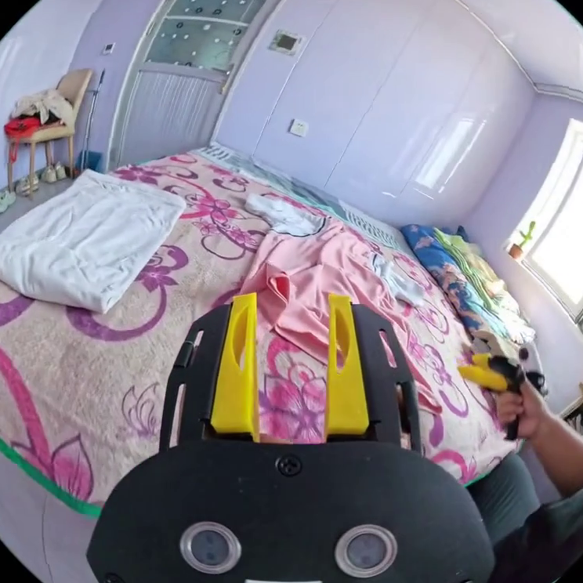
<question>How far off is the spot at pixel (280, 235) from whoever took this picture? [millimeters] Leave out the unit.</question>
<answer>613</answer>
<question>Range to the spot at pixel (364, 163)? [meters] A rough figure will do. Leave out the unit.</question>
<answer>1.41</answer>
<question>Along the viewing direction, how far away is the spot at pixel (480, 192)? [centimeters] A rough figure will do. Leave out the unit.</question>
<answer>145</answer>
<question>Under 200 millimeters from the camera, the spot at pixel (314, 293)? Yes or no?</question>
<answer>No.</answer>
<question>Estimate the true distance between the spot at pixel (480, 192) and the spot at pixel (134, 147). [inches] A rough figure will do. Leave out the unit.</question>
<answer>116</answer>
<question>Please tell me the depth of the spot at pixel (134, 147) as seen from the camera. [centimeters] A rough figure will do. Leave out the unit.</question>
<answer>120</answer>
